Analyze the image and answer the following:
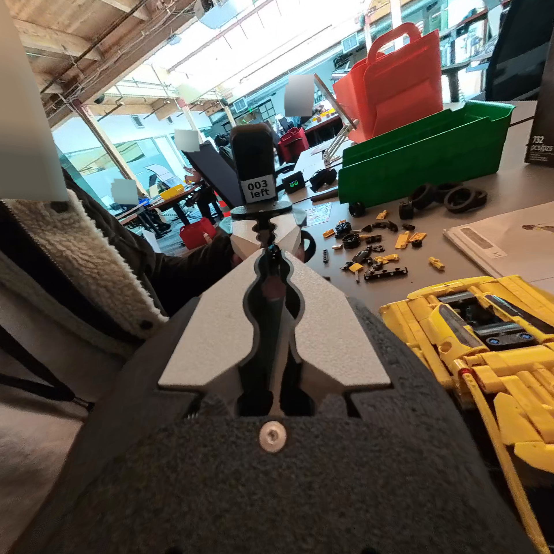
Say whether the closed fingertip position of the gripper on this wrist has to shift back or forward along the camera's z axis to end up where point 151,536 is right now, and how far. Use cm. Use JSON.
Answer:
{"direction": "back", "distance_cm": 11.5}

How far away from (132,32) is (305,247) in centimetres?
598.0

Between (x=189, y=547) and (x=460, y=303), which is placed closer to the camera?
(x=189, y=547)

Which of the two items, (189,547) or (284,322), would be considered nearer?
(189,547)

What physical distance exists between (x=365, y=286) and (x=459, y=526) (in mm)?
304

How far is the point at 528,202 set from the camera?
1.086 feet

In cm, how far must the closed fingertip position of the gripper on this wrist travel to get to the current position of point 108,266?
21.7

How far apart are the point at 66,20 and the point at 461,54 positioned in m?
5.57

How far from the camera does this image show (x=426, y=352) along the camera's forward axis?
0.17 metres

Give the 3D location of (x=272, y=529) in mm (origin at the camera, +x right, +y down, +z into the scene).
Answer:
(-1, 42, 38)

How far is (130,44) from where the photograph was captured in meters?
3.85

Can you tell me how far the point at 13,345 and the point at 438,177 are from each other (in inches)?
25.57

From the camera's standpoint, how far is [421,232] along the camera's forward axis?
0.37 meters

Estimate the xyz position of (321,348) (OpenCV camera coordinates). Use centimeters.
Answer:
(1.4, 2.3, 7.4)

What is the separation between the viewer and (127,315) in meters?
0.28

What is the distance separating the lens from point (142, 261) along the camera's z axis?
361 millimetres

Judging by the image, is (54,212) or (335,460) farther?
(54,212)

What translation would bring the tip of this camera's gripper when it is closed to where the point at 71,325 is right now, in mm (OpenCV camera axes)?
(-220, 68, 97)

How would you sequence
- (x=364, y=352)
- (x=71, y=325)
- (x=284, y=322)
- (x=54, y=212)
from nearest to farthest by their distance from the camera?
(x=364, y=352) → (x=54, y=212) → (x=71, y=325) → (x=284, y=322)

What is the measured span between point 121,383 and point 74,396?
245 mm

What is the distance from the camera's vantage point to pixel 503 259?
0.26m

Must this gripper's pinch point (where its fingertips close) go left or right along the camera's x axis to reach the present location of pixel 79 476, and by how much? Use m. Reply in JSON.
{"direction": "left", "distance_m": 0.039}

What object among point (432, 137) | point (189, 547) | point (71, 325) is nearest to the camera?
point (189, 547)

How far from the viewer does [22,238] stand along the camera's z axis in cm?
21.1

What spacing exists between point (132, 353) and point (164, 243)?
4566mm

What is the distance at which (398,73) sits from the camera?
0.80 m

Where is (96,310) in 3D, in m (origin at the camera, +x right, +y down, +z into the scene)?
(-0.202, 0.038, 0.260)
